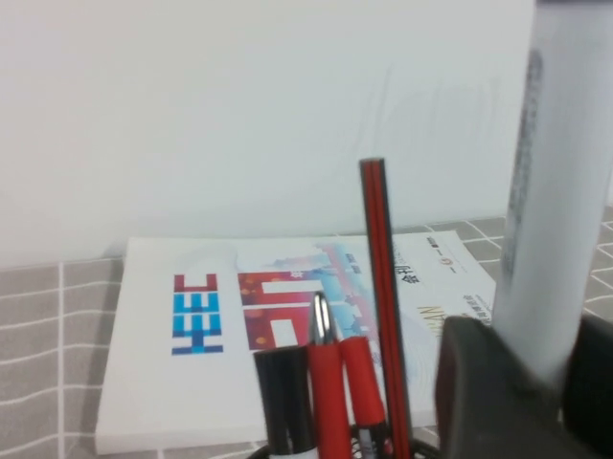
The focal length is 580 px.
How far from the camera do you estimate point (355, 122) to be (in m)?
0.49

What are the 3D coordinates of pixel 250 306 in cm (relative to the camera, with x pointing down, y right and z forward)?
(5.1, -3.7, 43.0)

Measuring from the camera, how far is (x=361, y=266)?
493mm

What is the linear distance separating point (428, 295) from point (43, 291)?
11.74 inches

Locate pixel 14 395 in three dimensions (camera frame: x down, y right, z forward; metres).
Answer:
(0.094, -0.170, 0.349)

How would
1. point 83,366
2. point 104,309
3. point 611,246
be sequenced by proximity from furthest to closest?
1. point 611,246
2. point 104,309
3. point 83,366

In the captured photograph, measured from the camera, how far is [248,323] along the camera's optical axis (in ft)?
1.34

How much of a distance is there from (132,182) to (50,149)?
0.206 feet

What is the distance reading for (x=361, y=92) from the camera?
48.3 centimetres

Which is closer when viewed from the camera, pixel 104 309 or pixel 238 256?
pixel 104 309

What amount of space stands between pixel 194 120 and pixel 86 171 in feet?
0.30

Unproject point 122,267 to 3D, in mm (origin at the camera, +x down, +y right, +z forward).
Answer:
(25, -147, 480)

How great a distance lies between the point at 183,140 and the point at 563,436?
0.42 metres

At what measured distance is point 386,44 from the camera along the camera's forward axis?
470 mm

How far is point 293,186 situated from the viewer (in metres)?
0.51

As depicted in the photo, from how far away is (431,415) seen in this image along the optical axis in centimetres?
34.5

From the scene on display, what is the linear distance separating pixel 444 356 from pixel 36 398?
1.020ft

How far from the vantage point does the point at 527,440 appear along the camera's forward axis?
0.219ft

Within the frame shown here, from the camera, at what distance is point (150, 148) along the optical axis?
0.45 meters

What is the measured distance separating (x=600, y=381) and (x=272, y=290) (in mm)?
355

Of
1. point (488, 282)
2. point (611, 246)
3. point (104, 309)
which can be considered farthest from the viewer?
point (611, 246)

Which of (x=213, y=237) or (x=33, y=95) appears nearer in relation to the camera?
(x=33, y=95)

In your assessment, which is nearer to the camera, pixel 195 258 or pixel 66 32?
pixel 66 32
